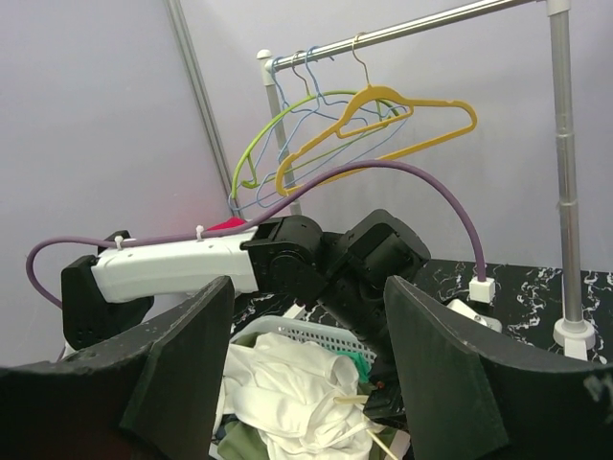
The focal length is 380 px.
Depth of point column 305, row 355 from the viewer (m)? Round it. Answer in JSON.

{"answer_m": 0.48}

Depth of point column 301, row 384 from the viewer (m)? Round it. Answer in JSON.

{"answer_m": 0.47}

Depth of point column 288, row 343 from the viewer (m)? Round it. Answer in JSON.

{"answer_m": 0.50}

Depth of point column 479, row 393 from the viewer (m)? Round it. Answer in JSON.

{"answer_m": 0.07}

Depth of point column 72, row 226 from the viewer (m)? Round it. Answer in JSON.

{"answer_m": 0.88}

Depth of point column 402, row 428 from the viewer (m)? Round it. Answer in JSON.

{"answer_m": 0.40}

